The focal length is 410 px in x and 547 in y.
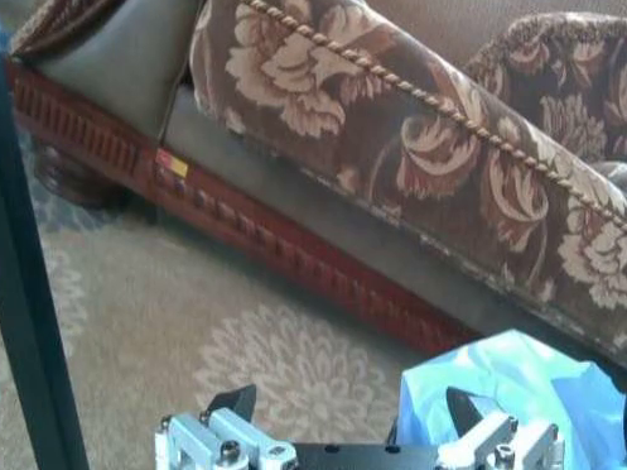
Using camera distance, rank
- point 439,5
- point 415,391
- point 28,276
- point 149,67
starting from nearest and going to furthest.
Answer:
point 28,276
point 415,391
point 149,67
point 439,5

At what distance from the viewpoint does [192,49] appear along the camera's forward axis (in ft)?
2.14

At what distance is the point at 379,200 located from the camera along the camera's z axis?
0.68m

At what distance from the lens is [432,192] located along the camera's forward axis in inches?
26.69

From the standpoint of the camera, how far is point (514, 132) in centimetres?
68.6

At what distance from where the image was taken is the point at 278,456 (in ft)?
0.41

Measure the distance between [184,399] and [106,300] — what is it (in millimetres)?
187

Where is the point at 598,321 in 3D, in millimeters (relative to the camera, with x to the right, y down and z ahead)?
(533, 121, 733)

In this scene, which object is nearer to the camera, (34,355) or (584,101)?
(34,355)

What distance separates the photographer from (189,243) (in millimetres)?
873

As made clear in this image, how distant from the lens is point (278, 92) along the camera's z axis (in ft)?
2.09

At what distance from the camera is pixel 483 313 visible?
32.90 inches

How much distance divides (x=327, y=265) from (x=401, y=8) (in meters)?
0.92

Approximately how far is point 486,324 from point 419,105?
401 mm

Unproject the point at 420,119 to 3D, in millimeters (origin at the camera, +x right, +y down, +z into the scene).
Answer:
(173, -138, 657)

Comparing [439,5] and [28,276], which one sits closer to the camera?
[28,276]

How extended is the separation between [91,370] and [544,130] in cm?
125.9

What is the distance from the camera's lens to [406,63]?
65.7 centimetres

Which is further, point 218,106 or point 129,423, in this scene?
point 218,106

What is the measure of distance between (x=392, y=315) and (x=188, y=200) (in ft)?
1.41

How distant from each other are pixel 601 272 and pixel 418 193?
367mm

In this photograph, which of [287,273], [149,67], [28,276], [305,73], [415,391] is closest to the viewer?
[28,276]

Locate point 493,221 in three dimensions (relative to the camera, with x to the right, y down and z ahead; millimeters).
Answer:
(310, -17, 691)
